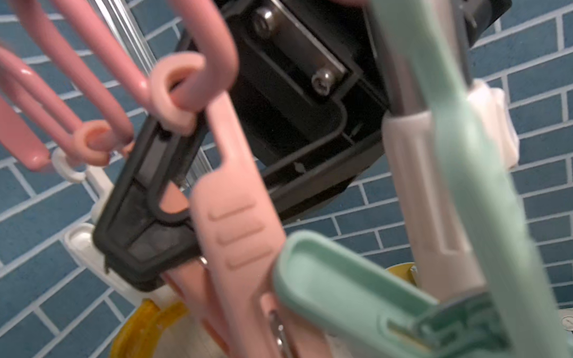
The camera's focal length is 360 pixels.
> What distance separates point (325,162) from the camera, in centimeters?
9.6 centimeters.
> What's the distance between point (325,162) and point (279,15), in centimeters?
3.7 centimeters.
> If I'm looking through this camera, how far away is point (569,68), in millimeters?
414 millimeters.
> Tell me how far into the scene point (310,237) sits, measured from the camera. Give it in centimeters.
6.0 centimeters.
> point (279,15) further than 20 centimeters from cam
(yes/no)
No.
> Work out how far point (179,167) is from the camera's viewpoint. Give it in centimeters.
9.6 centimeters.
